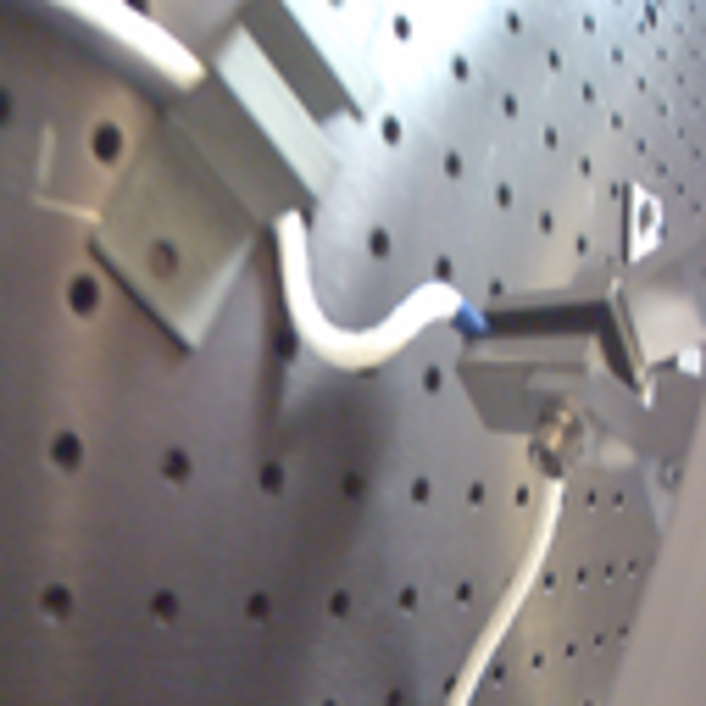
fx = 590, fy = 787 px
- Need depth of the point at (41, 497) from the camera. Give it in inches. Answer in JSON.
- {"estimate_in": 4.2}
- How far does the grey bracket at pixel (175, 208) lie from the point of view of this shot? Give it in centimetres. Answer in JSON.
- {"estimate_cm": 12.0}
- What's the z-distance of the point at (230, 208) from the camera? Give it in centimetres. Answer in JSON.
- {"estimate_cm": 12.8}
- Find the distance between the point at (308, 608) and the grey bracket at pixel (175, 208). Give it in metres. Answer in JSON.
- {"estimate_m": 0.083}
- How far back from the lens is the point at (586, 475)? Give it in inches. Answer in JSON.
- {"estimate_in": 8.8}
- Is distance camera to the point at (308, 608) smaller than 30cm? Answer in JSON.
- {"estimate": true}
